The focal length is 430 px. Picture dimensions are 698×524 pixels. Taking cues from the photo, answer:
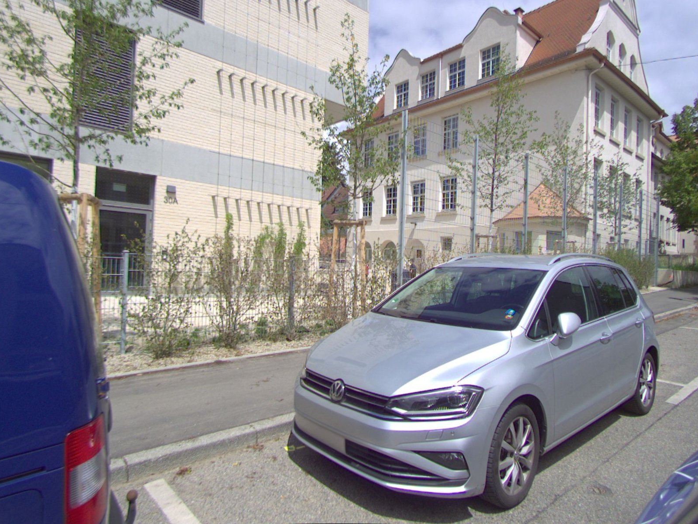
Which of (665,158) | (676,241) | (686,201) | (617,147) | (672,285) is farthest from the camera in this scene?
(676,241)

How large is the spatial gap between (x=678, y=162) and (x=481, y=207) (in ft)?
59.1

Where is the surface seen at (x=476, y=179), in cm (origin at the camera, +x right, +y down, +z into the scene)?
(923, -521, 2830)

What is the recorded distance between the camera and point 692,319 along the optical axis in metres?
11.0

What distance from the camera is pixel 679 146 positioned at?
36462 millimetres

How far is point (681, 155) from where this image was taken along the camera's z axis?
32852mm

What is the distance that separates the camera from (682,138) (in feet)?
120

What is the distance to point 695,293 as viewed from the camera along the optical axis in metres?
16.4

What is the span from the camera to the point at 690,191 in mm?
33017

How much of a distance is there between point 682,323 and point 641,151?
2262 cm

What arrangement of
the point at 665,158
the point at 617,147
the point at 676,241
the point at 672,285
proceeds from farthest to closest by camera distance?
1. the point at 676,241
2. the point at 665,158
3. the point at 617,147
4. the point at 672,285

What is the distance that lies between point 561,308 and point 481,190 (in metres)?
25.4

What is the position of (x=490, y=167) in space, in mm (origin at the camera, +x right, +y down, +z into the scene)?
(9616, -5634, 26795)

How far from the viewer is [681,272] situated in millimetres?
19553

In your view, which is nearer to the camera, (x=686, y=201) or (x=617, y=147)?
(x=617, y=147)

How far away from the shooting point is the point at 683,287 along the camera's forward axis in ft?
61.8

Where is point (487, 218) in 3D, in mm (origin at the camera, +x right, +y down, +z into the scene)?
(9667, -2705, 27484)

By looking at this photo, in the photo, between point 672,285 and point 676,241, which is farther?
point 676,241

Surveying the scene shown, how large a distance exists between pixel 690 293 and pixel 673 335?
1003cm

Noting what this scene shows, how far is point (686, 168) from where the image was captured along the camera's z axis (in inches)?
1299

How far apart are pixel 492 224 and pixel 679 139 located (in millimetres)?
23181

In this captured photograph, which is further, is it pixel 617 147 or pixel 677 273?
pixel 617 147

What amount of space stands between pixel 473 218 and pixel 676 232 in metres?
33.0
